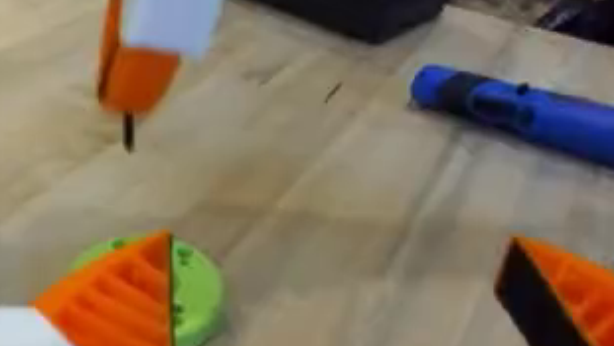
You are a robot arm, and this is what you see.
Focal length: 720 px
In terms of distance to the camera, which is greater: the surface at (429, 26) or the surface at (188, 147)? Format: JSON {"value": "surface at (429, 26)"}
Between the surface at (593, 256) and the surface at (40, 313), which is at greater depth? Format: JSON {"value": "surface at (593, 256)"}
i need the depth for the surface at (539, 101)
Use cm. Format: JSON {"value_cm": 65.5}
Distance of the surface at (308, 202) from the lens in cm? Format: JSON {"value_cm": 52.9}
